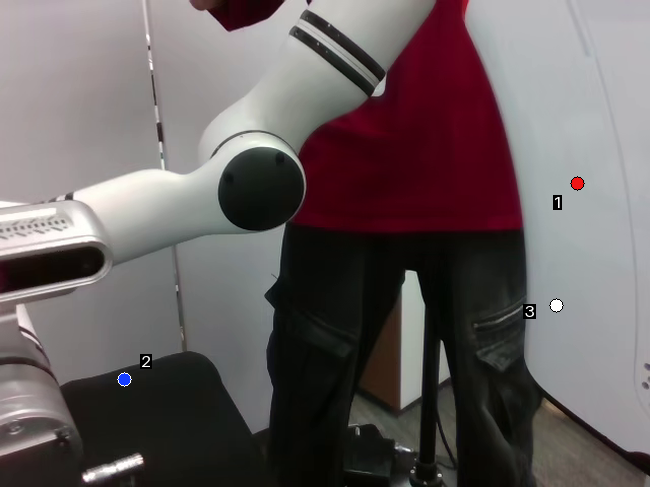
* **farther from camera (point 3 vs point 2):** Point 2
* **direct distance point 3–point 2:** 23 in
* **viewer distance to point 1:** 13 in
